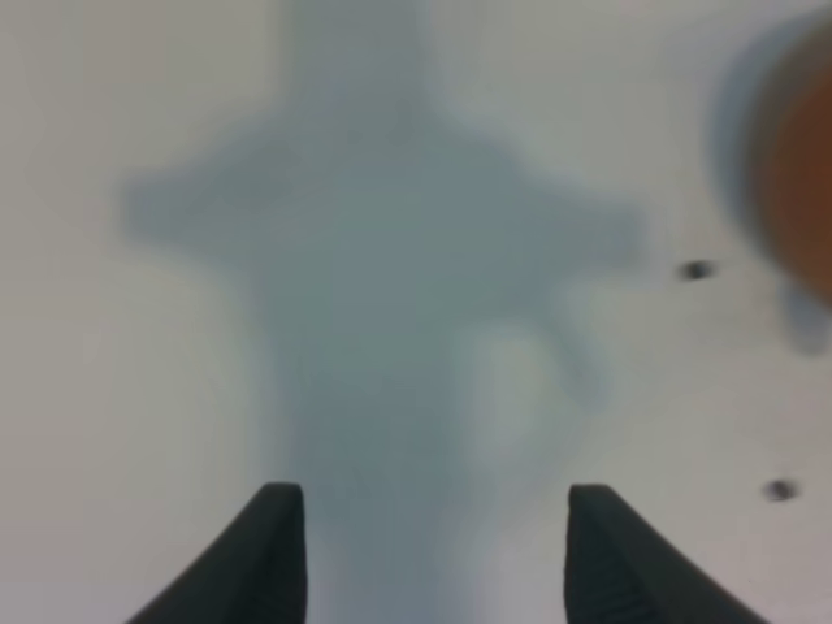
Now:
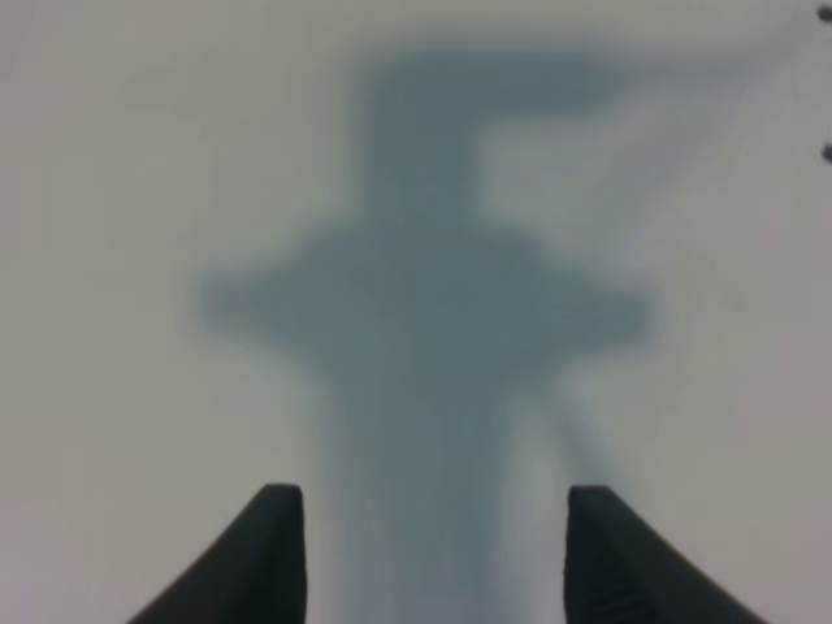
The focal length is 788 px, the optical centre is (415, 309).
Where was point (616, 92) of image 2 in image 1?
out of view
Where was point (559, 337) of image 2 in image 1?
out of view
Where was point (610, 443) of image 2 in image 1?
out of view
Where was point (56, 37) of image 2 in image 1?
out of view
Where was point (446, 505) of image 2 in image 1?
out of view
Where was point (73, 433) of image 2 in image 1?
out of view
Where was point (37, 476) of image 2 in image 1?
out of view
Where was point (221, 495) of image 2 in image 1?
out of view
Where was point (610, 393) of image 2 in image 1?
out of view
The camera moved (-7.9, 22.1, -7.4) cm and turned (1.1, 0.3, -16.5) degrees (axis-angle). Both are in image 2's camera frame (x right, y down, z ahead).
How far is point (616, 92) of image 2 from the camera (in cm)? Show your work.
In image 1: out of view, so can't triangulate
Estimated depth ≈ 34.2 cm
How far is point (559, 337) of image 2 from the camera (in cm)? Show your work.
In image 1: out of view, so can't triangulate
Estimated depth ≈ 32.8 cm
